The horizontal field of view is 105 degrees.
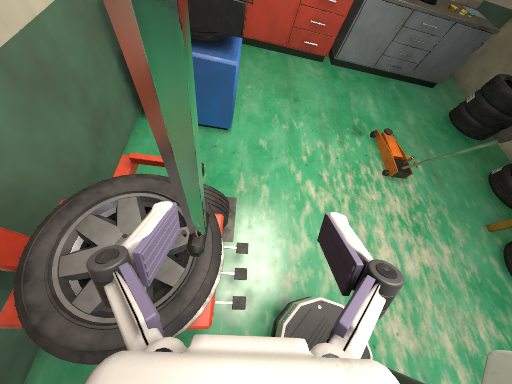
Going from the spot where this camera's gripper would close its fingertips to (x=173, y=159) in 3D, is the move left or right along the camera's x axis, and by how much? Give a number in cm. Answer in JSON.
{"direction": "left", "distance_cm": 6.7}

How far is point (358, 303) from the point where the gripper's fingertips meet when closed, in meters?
0.077

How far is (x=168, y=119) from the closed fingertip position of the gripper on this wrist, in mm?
87

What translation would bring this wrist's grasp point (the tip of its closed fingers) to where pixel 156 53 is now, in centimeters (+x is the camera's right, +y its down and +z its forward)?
(-4.5, -8.7, -4.0)

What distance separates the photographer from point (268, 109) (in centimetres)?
229.0

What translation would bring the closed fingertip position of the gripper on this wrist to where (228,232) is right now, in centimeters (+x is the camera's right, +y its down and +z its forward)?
(-21.2, 29.7, 140.9)

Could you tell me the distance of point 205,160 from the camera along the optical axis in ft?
5.937

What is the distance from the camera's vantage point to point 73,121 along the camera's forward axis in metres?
1.120

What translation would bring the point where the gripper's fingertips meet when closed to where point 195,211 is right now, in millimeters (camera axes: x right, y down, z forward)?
(-83, 8, 147)

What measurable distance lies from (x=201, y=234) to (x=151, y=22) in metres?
0.353

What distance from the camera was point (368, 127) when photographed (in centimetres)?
249.9

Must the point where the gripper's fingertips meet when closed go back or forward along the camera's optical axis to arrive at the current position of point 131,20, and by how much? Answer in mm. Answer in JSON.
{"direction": "back", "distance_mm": 52}

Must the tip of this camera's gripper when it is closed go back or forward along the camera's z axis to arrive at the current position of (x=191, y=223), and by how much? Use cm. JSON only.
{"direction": "forward", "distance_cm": 18.9}

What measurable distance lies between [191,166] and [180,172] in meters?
0.012

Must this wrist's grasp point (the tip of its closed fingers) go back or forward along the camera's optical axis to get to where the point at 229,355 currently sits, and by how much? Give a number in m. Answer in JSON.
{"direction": "back", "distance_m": 0.087}

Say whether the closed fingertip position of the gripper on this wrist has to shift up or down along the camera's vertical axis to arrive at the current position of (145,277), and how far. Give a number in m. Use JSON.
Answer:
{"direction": "down", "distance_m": 0.022}

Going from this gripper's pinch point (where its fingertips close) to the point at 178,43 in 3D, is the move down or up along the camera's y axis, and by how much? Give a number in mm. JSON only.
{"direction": "up", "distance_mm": 92}

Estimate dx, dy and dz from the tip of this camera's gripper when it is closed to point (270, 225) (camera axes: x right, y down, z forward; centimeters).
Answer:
(12.4, 25.9, 151.0)

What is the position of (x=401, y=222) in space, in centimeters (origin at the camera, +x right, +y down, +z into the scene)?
(141.7, 29.7, 192.1)

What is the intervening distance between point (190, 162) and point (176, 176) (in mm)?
27
